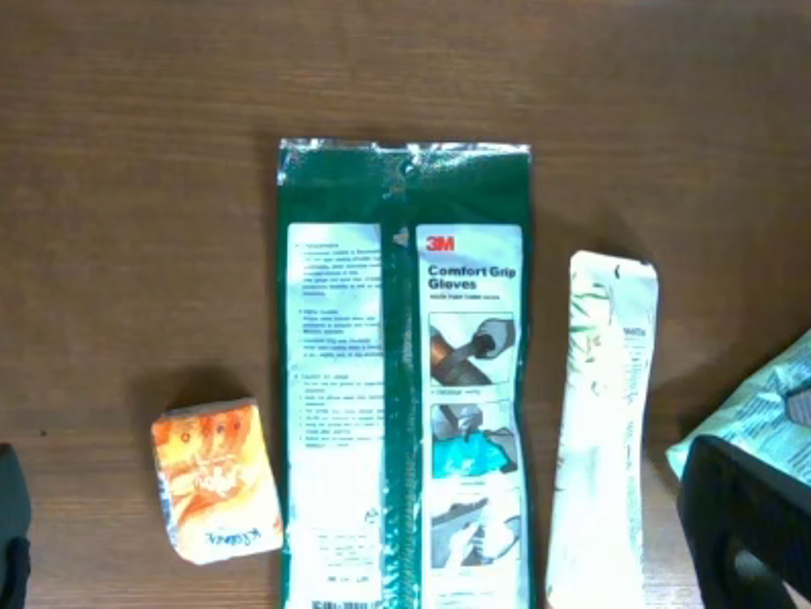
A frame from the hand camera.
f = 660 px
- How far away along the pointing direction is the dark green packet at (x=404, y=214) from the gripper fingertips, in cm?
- Roughly 26.5 centimetres.
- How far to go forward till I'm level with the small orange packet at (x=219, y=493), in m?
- About 0.168 metres.
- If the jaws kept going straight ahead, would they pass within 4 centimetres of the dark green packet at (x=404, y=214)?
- no
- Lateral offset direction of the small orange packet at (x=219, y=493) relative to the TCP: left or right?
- Left for the small orange packet at (x=219, y=493).
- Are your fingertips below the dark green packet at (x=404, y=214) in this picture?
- Yes.
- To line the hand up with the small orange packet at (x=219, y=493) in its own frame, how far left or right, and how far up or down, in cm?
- You'd move 6.9 centimetres left and 18.3 centimetres down.
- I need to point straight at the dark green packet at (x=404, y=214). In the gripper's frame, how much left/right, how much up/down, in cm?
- Move the gripper 2.5 centimetres right and 7.4 centimetres down.
